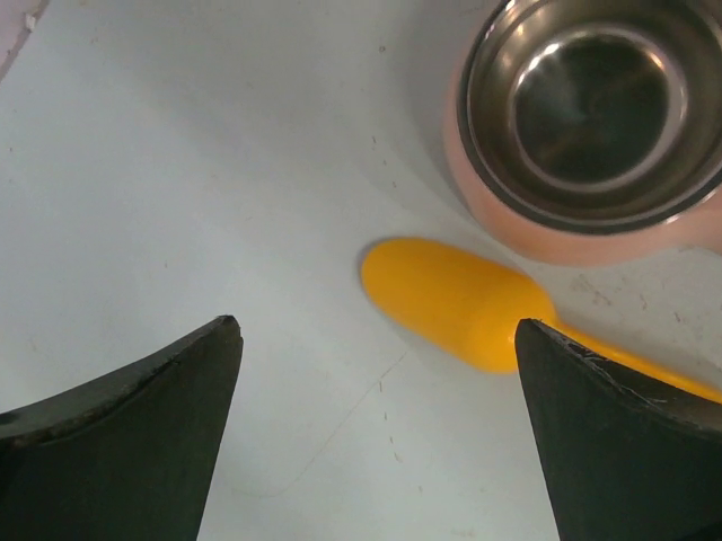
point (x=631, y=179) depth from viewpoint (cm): 24.5
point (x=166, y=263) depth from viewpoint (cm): 36.3
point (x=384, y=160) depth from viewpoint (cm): 30.6
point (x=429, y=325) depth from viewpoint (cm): 27.4
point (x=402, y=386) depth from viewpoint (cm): 30.6
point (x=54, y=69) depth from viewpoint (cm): 39.4
